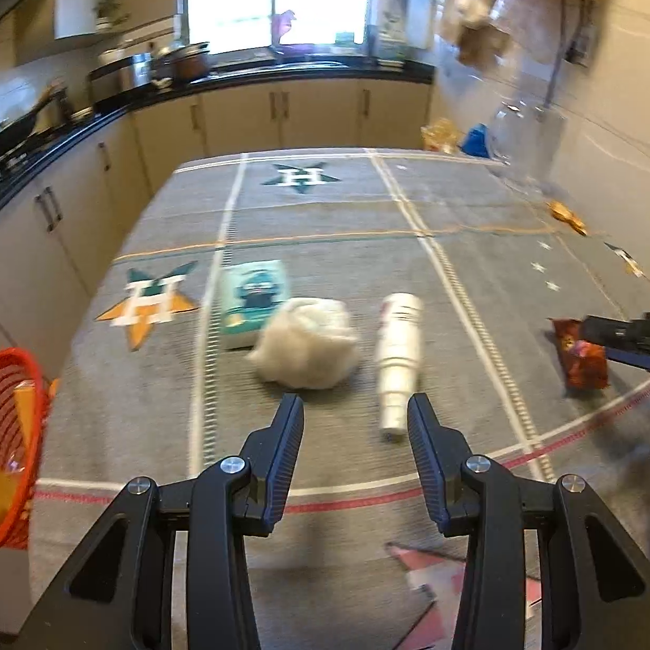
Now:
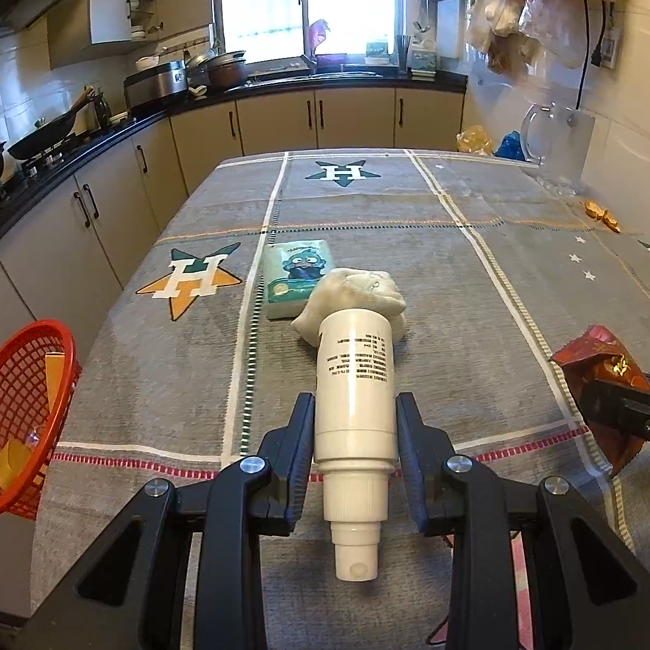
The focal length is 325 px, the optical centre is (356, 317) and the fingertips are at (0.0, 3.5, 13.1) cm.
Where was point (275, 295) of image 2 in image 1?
[230, 326]
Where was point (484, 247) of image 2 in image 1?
[443, 260]
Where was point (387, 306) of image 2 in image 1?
[338, 344]
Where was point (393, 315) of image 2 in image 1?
[346, 349]
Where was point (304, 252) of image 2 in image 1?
[258, 276]
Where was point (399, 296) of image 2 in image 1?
[350, 331]
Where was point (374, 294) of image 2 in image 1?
[324, 333]
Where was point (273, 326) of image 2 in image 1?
[230, 356]
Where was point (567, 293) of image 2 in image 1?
[529, 306]
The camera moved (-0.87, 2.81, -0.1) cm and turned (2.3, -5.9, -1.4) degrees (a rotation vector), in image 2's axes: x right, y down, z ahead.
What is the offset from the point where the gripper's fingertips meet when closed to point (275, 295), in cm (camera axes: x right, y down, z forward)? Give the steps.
Same point in image 1: (230, 326)
Lens distortion: small
Corrected for the turn = (230, 326) rotated by (-2.3, 5.9, 1.4) degrees = (267, 336)
Shift in y = 336 - 295 = 41 px
Pixels from centre = 336 - 317 = 19 px
Depth = (focal length · move down - pixels from centre · move ahead) / shift = (325 · 2.81 - 19 · (-0.1)) / 41 = (913.25 - (-1.9)) / 41 = 915.15 / 41 = 22.3 cm
Right of the camera = (x - centre x) · depth / focal length = (275 - 356) · 22.3 / 325 = -5.6 cm
Down from the camera = (y - centre y) · depth / focal length = (295 - 317) · 22.3 / 325 = -1.5 cm
Offset = (right, down, depth) - fingertips = (-5.6, -1.5, 22.3) - (0.0, 3.5, 13.1) = (-5.6, -5.0, 9.2) cm
Between the fingers? no
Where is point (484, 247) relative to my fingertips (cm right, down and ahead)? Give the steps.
Same point in image 1: (443, 260)
Lens distortion: too large to triangulate
Depth by eye ≈ 30.0 cm
Right of the camera ≈ 12.7 cm
Down from the camera ≈ -7.0 cm
Offset = (right, down, depth) - fingertips = (12.7, -7.0, 30.0) - (0.0, 3.5, 13.1) = (12.7, -10.5, 16.9) cm
Between the fingers? no
